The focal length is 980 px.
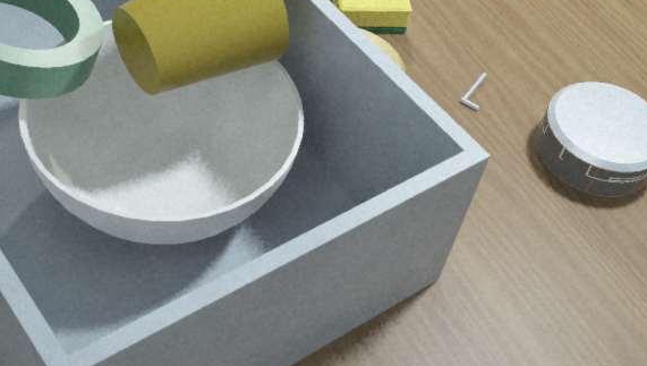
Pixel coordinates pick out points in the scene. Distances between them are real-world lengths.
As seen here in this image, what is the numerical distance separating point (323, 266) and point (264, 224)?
13.6 cm

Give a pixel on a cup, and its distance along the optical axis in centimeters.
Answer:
(203,22), 56.1 centimeters

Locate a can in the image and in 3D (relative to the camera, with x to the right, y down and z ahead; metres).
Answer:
(602, 138), at (0.190, -0.030, 0.685)

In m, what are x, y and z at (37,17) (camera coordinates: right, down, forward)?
(-0.215, -0.124, 0.730)

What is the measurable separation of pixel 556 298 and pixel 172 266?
0.245m

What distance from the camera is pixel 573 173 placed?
2.255 ft

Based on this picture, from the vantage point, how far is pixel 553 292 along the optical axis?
0.639 m

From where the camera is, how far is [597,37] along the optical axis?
81.0 centimetres

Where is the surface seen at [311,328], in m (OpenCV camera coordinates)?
(-0.007, 0.082, 0.555)

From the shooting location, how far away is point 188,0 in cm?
56.1

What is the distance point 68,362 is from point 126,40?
223mm

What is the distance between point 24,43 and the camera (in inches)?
27.96

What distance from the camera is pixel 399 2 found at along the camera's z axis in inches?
30.06

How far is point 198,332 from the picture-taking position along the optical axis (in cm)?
46.9

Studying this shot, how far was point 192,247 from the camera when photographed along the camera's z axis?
61.7 cm
